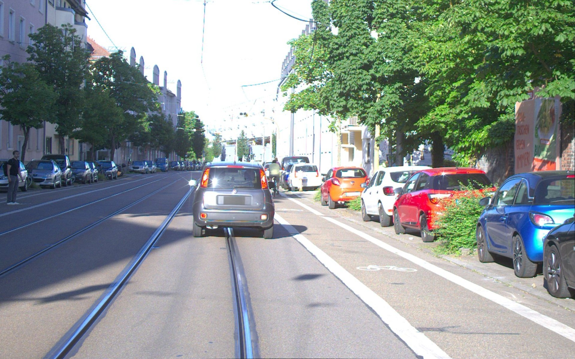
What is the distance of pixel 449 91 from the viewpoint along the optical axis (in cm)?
3420

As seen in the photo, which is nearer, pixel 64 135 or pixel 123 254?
pixel 123 254

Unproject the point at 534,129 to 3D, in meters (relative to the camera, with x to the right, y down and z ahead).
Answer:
(6.37, -1.18, 26.26)

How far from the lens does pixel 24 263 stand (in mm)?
14669

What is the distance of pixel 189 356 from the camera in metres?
8.01

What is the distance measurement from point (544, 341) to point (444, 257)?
29.2 feet

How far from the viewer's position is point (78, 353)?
26.7 feet

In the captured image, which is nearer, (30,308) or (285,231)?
(30,308)

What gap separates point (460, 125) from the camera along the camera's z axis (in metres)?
35.5

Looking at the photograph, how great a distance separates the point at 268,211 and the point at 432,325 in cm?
964

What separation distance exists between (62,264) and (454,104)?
2245 centimetres

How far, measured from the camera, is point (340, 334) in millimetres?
9117

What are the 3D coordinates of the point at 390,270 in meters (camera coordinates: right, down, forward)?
(1.54, 1.38, 15.07)

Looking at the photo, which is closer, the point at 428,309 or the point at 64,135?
the point at 428,309

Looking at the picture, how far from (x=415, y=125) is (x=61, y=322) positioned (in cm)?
2895

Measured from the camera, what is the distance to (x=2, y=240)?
18.5m

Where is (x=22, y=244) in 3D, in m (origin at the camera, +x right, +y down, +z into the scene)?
(-4.57, 1.18, 17.78)

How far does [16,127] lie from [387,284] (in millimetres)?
49425

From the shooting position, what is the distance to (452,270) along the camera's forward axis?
1538cm

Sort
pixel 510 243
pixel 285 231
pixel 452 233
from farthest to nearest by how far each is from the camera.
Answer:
pixel 285 231 → pixel 452 233 → pixel 510 243

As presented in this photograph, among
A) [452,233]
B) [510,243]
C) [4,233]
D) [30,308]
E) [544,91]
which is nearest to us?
[30,308]

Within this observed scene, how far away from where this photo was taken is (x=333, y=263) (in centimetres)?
1582

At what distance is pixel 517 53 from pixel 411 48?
11729 millimetres
